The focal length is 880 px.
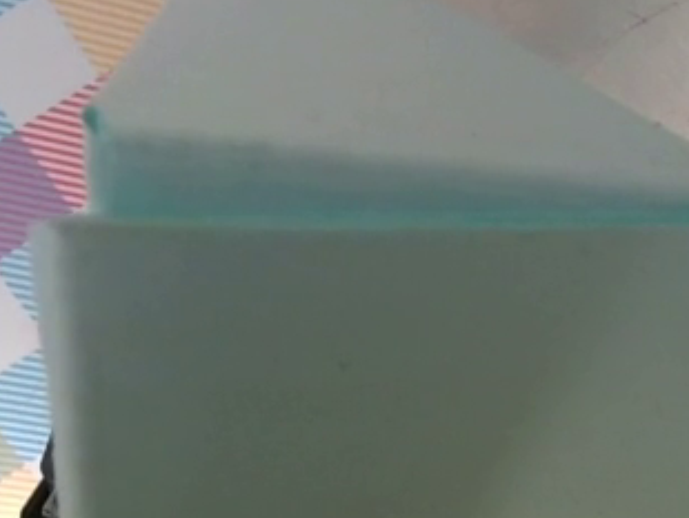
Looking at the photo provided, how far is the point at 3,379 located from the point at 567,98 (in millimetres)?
811

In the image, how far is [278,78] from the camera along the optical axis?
2.52 inches

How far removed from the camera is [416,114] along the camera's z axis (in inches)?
2.29

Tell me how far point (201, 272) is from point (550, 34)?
0.252 meters

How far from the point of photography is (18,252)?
2.572 feet

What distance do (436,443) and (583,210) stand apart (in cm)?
1.6

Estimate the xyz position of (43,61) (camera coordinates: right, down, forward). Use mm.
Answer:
(-263, -173, 761)

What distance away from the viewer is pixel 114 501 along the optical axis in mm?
53

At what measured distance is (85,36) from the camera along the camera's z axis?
2.505ft

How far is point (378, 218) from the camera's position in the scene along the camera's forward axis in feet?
0.161

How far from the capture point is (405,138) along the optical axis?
53mm

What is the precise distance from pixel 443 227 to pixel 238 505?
21mm

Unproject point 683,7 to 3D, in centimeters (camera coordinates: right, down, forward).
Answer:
(7.9, -5.9, 20.3)

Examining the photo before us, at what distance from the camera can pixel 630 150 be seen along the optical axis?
55 mm

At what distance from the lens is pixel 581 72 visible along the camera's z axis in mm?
273

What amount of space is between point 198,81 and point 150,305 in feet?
0.063

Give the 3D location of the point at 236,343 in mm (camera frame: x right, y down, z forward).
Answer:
(-6, 5, 50)
